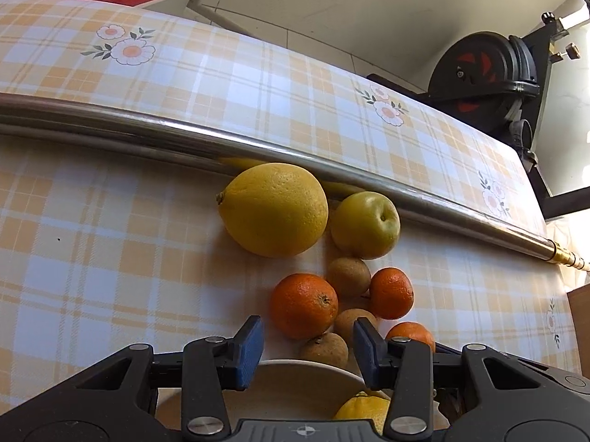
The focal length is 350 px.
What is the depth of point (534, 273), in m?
0.376
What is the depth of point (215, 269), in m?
0.199
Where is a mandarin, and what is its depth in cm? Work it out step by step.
Pixel: (304, 306)
Opposite edges: (279, 282), (327, 330)
Apparent size = sqrt((327 - 279)^2 + (330 - 282)^2) = 68 px
Real size ≈ 3.8 cm
Depth = focal length * real size / apparent size = 350 * 3.8 / 68 = 19.6 cm
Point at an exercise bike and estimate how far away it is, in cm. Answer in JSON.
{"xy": [488, 70], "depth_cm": 97.0}
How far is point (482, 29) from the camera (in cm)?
113.5
